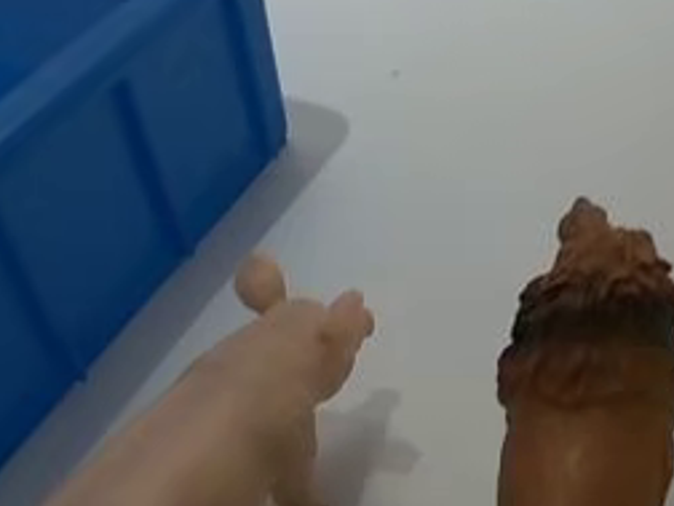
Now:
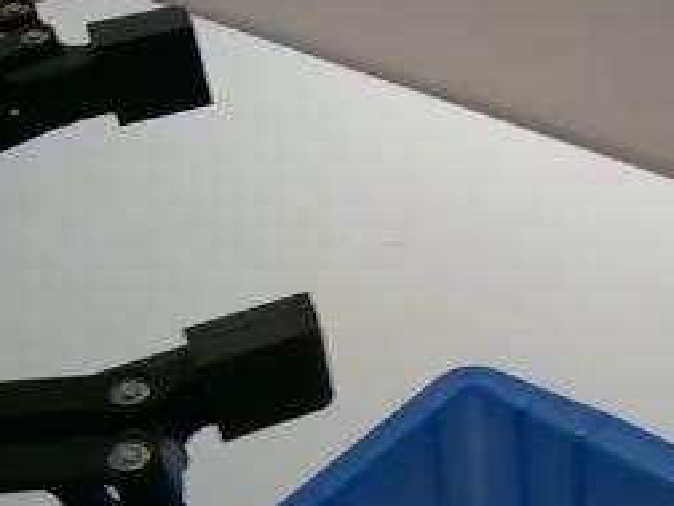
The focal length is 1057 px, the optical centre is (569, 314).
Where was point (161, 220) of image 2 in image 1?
out of view
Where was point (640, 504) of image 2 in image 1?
out of view
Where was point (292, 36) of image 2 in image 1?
out of view
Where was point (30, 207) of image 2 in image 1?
out of view
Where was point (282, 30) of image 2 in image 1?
out of view
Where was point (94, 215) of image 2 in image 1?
out of view
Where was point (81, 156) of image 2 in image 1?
out of view
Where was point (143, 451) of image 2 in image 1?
out of view
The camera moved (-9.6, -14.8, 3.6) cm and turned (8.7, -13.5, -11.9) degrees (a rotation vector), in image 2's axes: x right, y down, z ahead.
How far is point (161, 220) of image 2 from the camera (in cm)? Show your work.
Same point in image 1: out of view, so can't triangulate
Estimated depth: about 54.9 cm
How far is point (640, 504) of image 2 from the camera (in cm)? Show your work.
Same point in image 1: out of view, so can't triangulate
Estimated depth: about 31.8 cm
